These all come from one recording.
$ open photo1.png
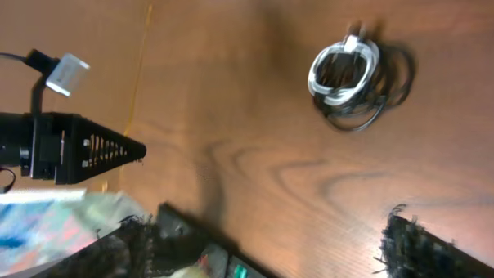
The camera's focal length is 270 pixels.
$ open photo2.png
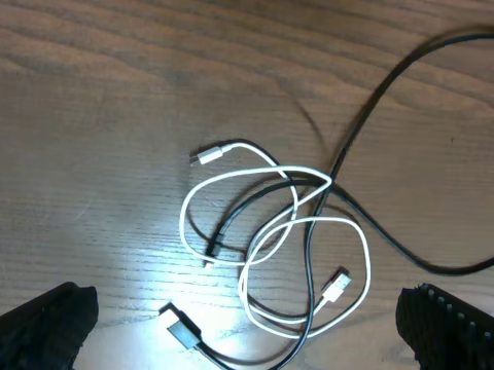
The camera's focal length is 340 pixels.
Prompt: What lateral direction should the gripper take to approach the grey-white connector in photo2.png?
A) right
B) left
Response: A) right

